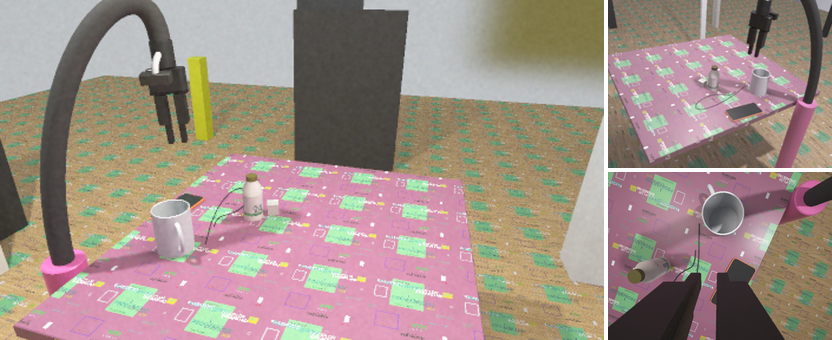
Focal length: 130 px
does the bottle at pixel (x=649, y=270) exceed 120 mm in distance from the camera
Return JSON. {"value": true}
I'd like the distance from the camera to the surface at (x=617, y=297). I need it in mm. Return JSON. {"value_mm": 413}
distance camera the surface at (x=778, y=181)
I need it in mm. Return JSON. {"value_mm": 358}
